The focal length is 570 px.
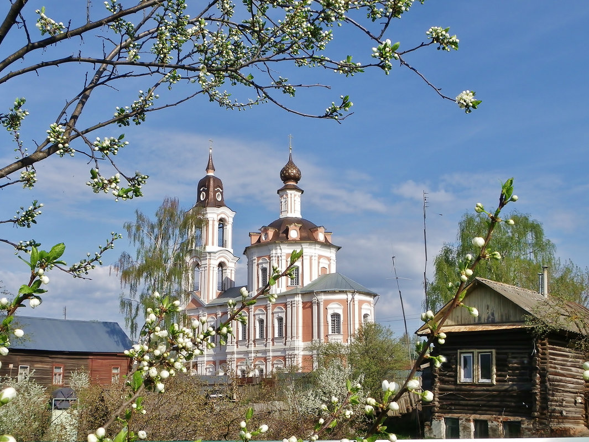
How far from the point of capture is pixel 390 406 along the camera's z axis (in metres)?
1.96

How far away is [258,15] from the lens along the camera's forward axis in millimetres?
4355

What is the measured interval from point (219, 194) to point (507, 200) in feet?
162

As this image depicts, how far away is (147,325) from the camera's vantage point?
2631 mm

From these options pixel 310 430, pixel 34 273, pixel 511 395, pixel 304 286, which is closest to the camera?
pixel 34 273

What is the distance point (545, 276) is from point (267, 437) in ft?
36.8

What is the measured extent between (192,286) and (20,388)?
42.0 ft

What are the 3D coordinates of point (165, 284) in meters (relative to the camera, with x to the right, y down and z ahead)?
(-6.01, 2.97, 26.35)

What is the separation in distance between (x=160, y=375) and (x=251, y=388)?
16.1 m

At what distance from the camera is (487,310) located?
17072 millimetres

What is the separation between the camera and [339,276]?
144 ft

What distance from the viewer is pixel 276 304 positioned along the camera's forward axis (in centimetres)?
4457

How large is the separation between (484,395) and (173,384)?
9.78 meters

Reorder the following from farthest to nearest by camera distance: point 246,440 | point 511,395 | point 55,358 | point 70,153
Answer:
point 55,358, point 511,395, point 70,153, point 246,440

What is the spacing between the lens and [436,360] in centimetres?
202

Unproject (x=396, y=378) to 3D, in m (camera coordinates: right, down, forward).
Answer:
(4.14, 6.41, 23.23)

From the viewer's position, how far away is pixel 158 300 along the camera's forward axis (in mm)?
2669

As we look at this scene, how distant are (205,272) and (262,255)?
6.19 m

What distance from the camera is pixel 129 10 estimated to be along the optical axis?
375 centimetres

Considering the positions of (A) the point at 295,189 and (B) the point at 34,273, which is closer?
(B) the point at 34,273

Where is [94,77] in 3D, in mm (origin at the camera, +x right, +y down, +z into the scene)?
(-1480, -1066, 4178)

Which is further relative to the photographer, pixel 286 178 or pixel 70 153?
pixel 286 178

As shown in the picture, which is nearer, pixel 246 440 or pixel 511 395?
pixel 246 440
